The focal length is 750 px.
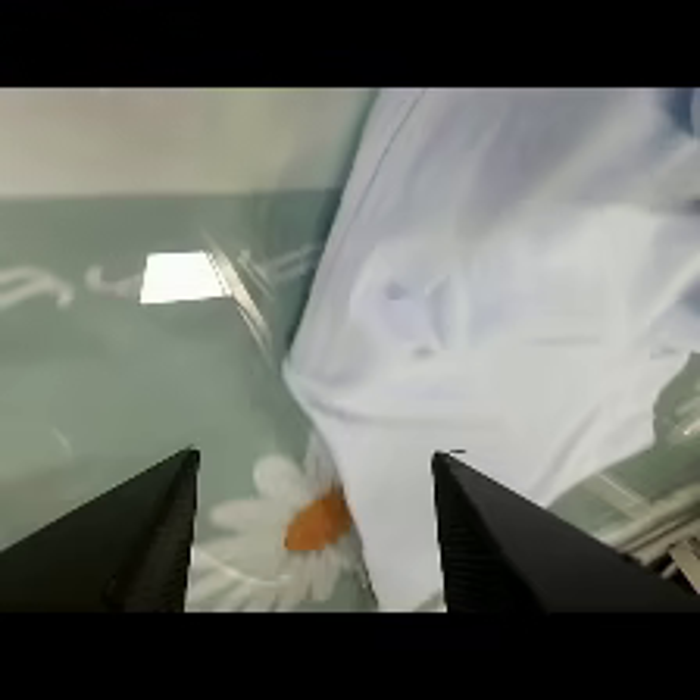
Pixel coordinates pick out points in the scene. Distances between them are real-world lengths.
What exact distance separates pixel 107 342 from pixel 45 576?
107 millimetres

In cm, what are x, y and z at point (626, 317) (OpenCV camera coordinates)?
(12.6, -1.9, 31.5)

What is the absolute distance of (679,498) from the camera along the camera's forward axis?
1.891 ft

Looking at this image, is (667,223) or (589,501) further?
(589,501)

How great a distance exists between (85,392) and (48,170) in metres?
0.06

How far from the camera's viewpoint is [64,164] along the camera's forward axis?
140 mm

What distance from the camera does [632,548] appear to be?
1.962 ft

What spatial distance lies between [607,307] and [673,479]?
0.29 metres

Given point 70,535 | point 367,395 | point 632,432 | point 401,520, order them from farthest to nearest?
point 632,432, point 401,520, point 367,395, point 70,535

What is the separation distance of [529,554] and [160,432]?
0.14 metres

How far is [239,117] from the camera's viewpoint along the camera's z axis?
0.508ft

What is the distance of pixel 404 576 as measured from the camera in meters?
0.36

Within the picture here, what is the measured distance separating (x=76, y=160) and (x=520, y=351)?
18.8 cm

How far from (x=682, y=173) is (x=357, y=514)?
6.76 inches

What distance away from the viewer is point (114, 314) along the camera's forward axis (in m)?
0.17

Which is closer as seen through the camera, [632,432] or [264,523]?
[264,523]

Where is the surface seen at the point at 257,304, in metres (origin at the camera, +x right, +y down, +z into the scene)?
(-0.017, -0.015, 0.191)

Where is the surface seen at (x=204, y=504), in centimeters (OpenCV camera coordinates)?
(-3.8, 4.4, 23.2)

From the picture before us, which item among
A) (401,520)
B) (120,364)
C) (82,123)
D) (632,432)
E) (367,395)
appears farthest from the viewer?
(632,432)

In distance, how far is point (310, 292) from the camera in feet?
0.65

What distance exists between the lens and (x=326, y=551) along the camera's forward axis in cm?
29.9

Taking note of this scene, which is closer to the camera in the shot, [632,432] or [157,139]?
[157,139]

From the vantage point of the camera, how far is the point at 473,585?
0.09 m
